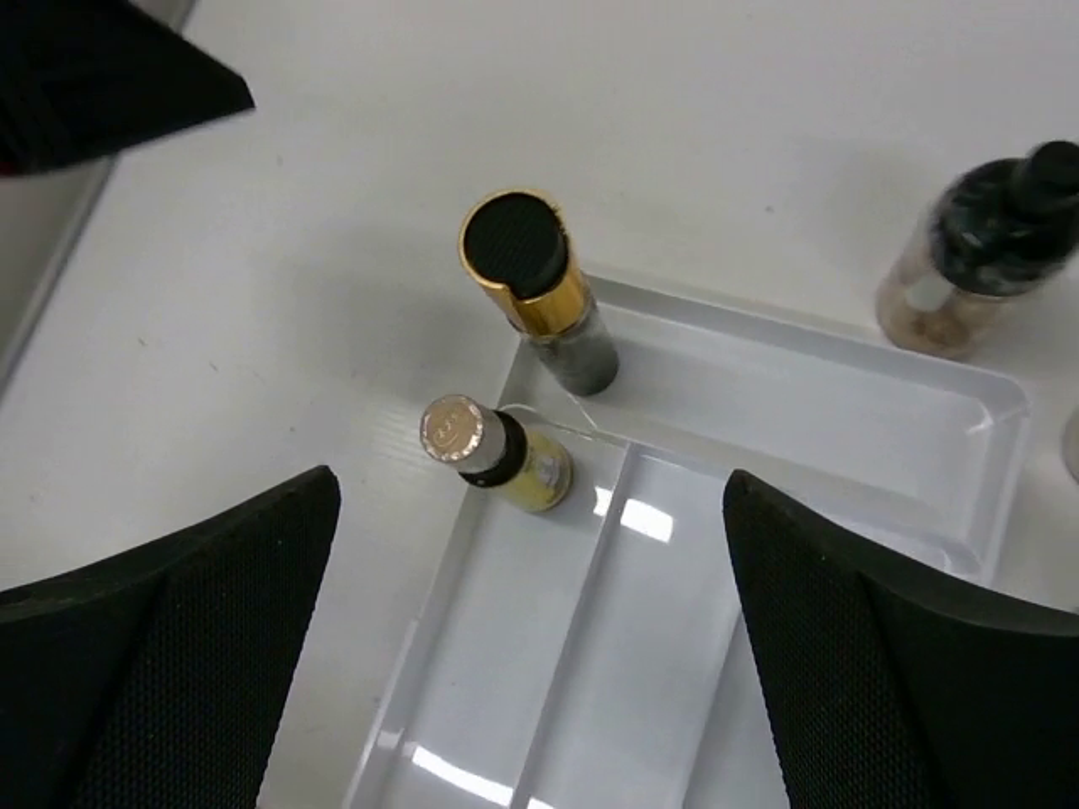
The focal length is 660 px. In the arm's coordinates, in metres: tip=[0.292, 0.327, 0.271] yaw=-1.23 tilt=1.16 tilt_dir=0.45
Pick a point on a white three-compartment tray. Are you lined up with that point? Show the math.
White three-compartment tray: pixel (575, 673)
Spot straight below the gripper: (656, 546)
Offset right in the picture ≈ -0.048 m
Offset up in the picture ≈ -0.069 m
Picture right, in the arm's axes = (cos(yaw), sin(yaw)) = (cos(-1.23), sin(-1.23)) = (0.334, -0.942)
Picture up, in the arm's axes = (-sin(yaw), cos(yaw)) = (0.942, 0.334)
Move = offset right · picture right + offset up · picture up = -0.048 · (0.334, -0.942) + (-0.069) · (0.942, 0.334) = (-0.081, 0.022) m
Goal = tip + move = (0.292, 0.327) + (-0.081, 0.022) = (0.211, 0.349) m
Length of the move = √((-0.081)² + 0.022²) = 0.084 m
Lined up (within 0.02 m)? 0.084 ≥ 0.02, so no
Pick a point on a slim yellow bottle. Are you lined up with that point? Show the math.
Slim yellow bottle: pixel (499, 455)
Spot straight below the gripper: (656, 546)
Offset right in the picture ≈ -0.050 m
Offset up in the picture ≈ 0.032 m
Picture right, in the arm's axes = (cos(yaw), sin(yaw)) = (cos(-1.23), sin(-1.23)) = (0.334, -0.942)
Picture up, in the arm's axes = (-sin(yaw), cos(yaw)) = (0.942, 0.334)
Move = offset right · picture right + offset up · picture up = -0.050 · (0.334, -0.942) + 0.032 · (0.942, 0.334) = (0.013, 0.058) m
Goal = tip + move = (0.292, 0.327) + (0.013, 0.058) = (0.305, 0.385) m
Length of the move = √(0.013² + 0.058²) = 0.059 m
Lined up (within 0.02 m)? 0.059 ≥ 0.02, so no
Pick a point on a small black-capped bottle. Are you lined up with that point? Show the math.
Small black-capped bottle: pixel (515, 248)
Spot straight below the gripper: (656, 546)
Offset right in the picture ≈ -0.030 m
Offset up in the picture ≈ 0.103 m
Picture right, in the arm's axes = (cos(yaw), sin(yaw)) = (cos(-1.23), sin(-1.23)) = (0.334, -0.942)
Picture up, in the arm's axes = (-sin(yaw), cos(yaw)) = (0.942, 0.334)
Move = offset right · picture right + offset up · picture up = -0.030 · (0.334, -0.942) + 0.103 · (0.942, 0.334) = (0.087, 0.063) m
Goal = tip + move = (0.292, 0.327) + (0.087, 0.063) = (0.379, 0.390) m
Length of the move = √(0.087² + 0.063²) = 0.107 m
Lined up (within 0.02 m)? 0.107 ≥ 0.02, so no
